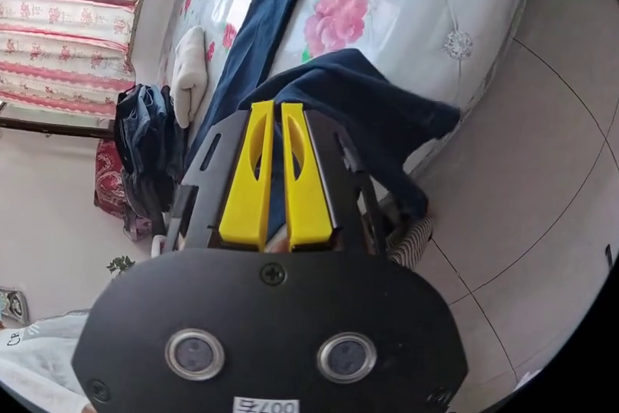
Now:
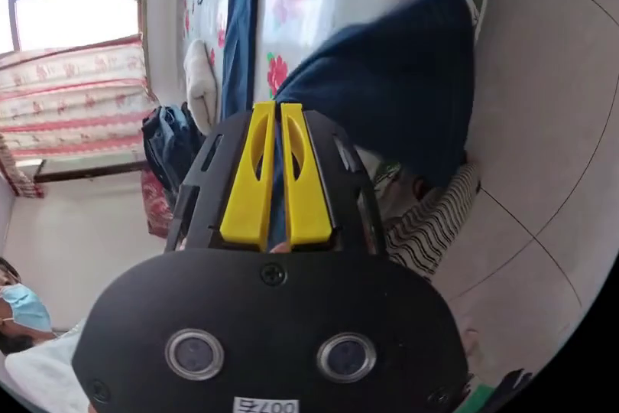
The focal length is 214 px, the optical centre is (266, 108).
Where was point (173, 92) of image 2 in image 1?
[151, 67]
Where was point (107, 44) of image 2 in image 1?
[99, 0]
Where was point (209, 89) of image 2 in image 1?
[199, 83]
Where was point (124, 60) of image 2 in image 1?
[112, 22]
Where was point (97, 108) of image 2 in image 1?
[71, 63]
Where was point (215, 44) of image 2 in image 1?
[219, 39]
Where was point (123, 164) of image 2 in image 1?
[83, 128]
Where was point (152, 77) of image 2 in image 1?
[135, 46]
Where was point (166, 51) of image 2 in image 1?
[157, 24]
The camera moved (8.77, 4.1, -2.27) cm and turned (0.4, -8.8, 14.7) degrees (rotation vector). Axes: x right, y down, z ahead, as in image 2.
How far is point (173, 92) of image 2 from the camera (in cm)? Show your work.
Match in image 1: (151, 67)
Lens distortion: too large to triangulate
Estimated depth ≈ 221.5 cm
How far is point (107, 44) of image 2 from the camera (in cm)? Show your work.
Match in image 1: (99, 0)
Lens distortion: too large to triangulate
Estimated depth ≈ 173.2 cm
